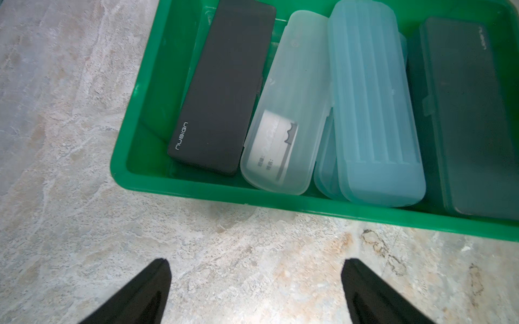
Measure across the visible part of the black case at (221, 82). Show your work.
True size ≈ 7.0 cm
Opposite edges: (194, 74), (258, 93)
Size in the image = √((258 - 194)² + (93 - 74)²) = 67 px
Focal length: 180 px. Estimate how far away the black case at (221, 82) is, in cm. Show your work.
Depth = focal length × true size / size in the image = 180 × 7.0 / 67 = 18.8 cm
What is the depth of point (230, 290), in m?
0.17
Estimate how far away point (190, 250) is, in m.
0.18
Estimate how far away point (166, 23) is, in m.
0.17
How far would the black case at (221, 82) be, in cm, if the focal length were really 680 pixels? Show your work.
Depth = focal length × true size / size in the image = 680 × 7.0 / 67 = 71.0 cm
